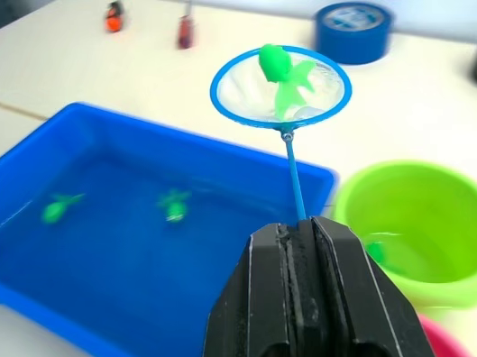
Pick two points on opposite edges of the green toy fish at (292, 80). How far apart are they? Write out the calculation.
Physical size: about 3.2 cm
Edge pixels: (282, 47), (300, 105)
Size in pixels = sqrt((300 - 282)^2 + (105 - 47)^2) = 61 px
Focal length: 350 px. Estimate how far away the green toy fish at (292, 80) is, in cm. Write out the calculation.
Distance from the camera = focal length * physical size / size in pixels = 350 * 3.2 / 61 = 18.4 cm
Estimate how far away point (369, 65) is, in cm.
52.3
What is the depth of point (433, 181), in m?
0.275
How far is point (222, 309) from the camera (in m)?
0.063
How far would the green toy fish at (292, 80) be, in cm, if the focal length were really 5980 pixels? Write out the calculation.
Distance from the camera = focal length * physical size / size in pixels = 5980 * 3.2 / 61 = 313.7 cm
